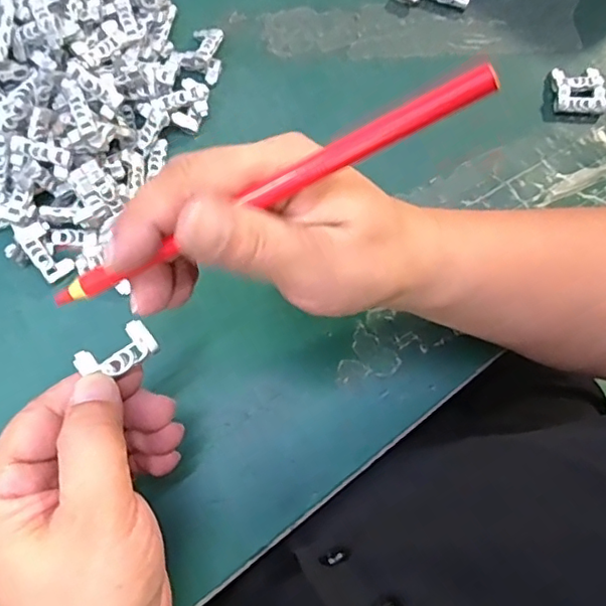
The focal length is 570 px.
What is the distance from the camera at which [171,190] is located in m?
0.18

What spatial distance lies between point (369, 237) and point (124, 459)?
11.8 cm

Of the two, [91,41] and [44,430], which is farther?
[91,41]

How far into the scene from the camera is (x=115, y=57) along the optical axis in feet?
1.00

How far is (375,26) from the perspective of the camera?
1.161 feet

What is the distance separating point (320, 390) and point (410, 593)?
0.12m

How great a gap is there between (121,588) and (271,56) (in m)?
0.29

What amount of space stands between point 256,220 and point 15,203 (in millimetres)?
175

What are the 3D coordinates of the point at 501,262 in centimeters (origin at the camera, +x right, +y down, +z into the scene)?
(8.3, -1.7, 23.8)

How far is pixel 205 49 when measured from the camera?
0.33 meters

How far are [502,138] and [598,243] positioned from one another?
4.26 inches

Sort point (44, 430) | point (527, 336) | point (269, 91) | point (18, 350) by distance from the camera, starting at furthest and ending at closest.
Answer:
point (269, 91) → point (18, 350) → point (527, 336) → point (44, 430)

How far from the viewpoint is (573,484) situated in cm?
20.0

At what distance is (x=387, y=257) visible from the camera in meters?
0.21

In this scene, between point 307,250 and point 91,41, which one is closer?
point 307,250

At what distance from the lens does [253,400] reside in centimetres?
29.3

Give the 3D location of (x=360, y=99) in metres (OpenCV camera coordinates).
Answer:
(0.035, -0.122, 0.339)

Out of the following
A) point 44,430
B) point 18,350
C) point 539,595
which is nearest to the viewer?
point 539,595

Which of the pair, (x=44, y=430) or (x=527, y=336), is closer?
(x=44, y=430)

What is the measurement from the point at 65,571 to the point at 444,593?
12.4cm

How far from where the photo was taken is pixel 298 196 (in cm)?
19.5

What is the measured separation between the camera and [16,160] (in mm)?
292

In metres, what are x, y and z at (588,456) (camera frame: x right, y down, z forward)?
(0.106, 0.057, 0.213)
